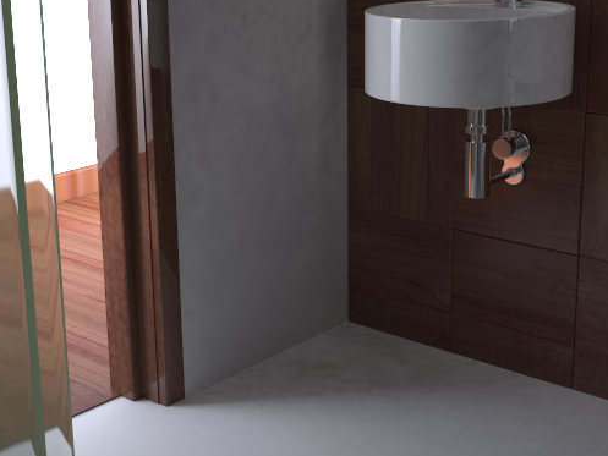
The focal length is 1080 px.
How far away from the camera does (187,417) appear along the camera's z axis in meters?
2.40

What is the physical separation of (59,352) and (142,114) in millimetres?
1132

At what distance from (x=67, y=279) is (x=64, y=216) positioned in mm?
685

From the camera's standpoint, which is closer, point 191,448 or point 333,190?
point 191,448

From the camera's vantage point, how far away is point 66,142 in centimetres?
407

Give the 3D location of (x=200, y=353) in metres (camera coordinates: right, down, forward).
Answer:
(-0.24, 0.29, 2.50)

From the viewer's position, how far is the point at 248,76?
2459 millimetres

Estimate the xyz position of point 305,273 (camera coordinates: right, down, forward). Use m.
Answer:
(0.00, 0.11, 2.75)

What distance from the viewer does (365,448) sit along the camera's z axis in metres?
2.28

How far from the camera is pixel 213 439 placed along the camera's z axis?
2.30 metres

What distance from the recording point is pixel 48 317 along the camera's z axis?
3.87ft

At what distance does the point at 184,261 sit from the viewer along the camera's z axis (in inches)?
94.7

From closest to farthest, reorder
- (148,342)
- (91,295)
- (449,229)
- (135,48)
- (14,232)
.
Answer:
1. (14,232)
2. (135,48)
3. (148,342)
4. (449,229)
5. (91,295)

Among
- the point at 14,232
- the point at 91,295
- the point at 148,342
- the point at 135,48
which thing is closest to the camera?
the point at 14,232

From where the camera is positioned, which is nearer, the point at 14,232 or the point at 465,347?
the point at 14,232

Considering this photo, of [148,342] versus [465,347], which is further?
[465,347]

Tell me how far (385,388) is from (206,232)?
1.80 feet

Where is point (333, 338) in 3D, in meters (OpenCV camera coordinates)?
(0.07, 0.28, 2.83)

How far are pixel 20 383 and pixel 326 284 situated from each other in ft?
5.58

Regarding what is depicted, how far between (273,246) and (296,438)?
0.52 metres

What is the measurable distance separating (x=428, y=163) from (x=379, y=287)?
38cm

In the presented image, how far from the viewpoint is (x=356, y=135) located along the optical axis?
2764mm

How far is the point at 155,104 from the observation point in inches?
88.6
